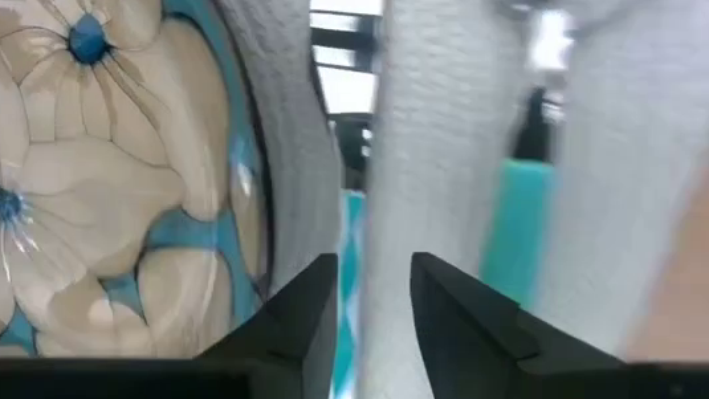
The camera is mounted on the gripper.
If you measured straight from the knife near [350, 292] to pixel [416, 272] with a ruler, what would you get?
3.7 cm
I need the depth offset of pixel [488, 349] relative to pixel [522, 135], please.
-3.8 cm
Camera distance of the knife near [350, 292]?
13.0 cm
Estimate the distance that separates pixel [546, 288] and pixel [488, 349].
5.7 cm
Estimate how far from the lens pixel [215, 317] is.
13.4 cm
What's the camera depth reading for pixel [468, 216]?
11.4 cm
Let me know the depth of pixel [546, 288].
11.4 cm
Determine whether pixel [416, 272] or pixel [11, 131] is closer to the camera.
pixel [416, 272]
